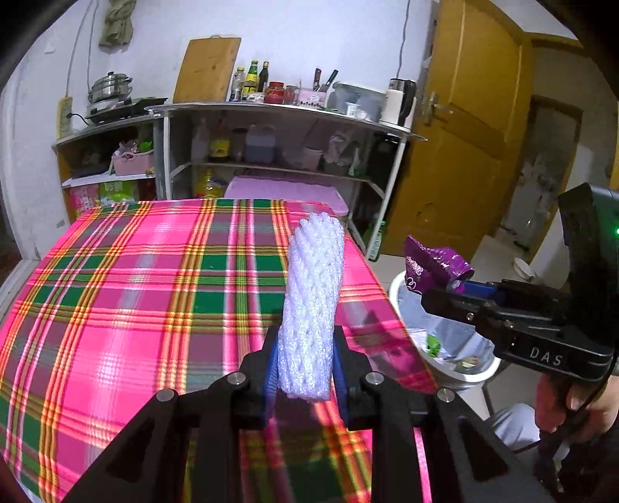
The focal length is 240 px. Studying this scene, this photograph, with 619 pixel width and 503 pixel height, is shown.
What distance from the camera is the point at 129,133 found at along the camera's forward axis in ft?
2.44

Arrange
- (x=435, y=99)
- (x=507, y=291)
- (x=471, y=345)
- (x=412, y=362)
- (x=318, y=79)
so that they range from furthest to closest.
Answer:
(x=318, y=79)
(x=435, y=99)
(x=471, y=345)
(x=412, y=362)
(x=507, y=291)

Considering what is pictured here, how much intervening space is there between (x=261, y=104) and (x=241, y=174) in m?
0.53

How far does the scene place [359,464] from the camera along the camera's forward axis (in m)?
0.14

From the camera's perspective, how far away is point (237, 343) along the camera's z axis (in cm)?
21.9

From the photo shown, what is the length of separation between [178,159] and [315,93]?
2.552ft

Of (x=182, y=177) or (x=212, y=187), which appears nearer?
(x=182, y=177)

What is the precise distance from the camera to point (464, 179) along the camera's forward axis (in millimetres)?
1091

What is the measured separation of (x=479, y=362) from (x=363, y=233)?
1.13m

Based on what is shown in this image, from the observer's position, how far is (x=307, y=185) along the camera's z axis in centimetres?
117.6

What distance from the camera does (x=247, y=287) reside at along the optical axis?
28.4 cm

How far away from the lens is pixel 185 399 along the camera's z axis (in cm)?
6.8

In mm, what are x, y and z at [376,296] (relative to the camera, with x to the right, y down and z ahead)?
(93, 35, 309)

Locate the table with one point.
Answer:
[116,290]

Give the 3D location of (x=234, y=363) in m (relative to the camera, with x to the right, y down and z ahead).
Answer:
(-0.067, 0.086, 0.202)

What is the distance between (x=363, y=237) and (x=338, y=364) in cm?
130.4

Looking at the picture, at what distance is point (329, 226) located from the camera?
0.15 meters

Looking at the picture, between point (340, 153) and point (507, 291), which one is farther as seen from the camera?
point (340, 153)

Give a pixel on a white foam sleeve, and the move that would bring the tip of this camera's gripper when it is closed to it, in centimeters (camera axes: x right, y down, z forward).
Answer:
(313, 306), offset (0.4, -1.8, -1.9)
